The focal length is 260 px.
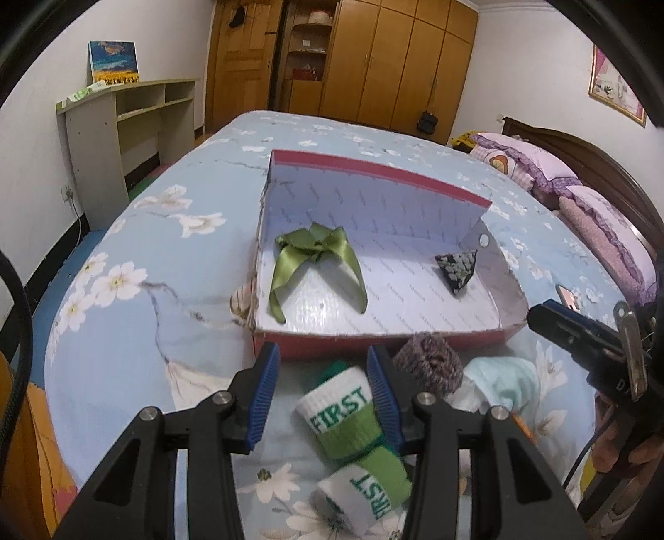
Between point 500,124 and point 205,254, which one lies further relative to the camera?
point 500,124

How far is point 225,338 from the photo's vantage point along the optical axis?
18.3 cm

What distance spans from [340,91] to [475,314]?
9.253 ft

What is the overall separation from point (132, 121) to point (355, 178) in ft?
6.061

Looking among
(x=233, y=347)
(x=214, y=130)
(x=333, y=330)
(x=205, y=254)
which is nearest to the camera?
(x=233, y=347)

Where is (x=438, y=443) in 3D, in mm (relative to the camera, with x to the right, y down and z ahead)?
(32, 44, 54)

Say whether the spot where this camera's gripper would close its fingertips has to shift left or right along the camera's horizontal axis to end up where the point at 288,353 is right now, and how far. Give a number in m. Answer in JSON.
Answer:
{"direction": "left", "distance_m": 0.023}

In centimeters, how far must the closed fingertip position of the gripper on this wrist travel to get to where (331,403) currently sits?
3.9

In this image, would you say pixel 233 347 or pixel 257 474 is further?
pixel 233 347

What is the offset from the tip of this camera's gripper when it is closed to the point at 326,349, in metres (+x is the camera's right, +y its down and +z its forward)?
(0.004, 0.010, 0.039)

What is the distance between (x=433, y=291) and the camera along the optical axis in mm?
261

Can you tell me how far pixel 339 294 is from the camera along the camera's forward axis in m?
0.234

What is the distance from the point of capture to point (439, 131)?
244.9cm

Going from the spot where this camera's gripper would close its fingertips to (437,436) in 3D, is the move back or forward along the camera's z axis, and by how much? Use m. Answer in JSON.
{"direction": "back", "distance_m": 0.073}

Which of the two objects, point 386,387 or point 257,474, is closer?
point 386,387

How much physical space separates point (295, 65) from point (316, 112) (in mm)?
746

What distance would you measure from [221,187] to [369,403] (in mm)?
352

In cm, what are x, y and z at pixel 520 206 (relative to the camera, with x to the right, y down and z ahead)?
(73.7, -28.9, 69.6)

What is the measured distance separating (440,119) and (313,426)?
10.941ft

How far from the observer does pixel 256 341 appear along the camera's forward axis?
15.7cm

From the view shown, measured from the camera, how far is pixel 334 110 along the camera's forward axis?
2303 mm

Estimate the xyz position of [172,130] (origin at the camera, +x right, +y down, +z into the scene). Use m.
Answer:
(-1.208, -1.250, 1.526)

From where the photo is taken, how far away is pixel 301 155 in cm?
21.8

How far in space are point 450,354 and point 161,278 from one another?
24.3cm

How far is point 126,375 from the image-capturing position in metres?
0.139

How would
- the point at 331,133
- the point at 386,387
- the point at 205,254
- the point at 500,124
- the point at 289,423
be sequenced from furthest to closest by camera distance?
the point at 500,124 > the point at 331,133 > the point at 205,254 > the point at 289,423 > the point at 386,387

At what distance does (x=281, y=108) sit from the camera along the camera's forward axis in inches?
98.64
